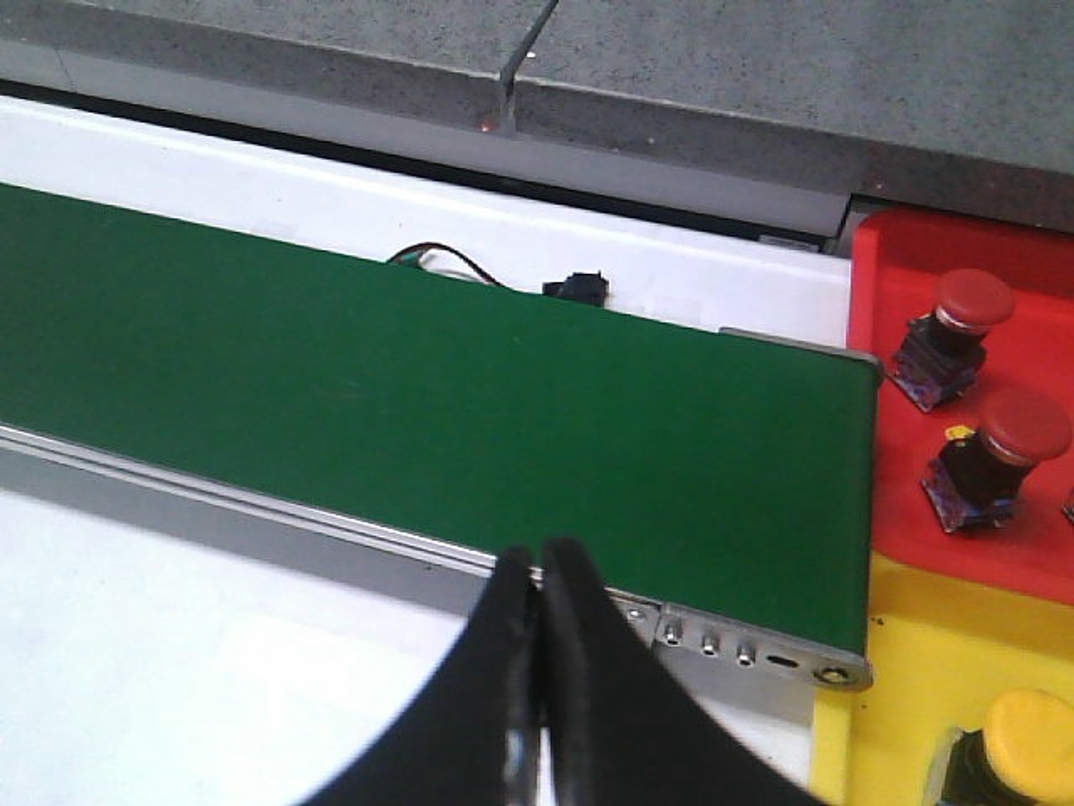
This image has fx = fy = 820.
Input: Do you think the red button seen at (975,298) is too wide for the gripper fingers if they open to 2 centimetres?
Output: Yep
Input: The yellow tray seen at (952,642) stays where it is. Does the red button need to move up or down in the image to get there?
Output: Down
Input: Compared to the yellow tray seen at (952,642), is the red tray seen at (903,247) down or up on screen?
Output: Up
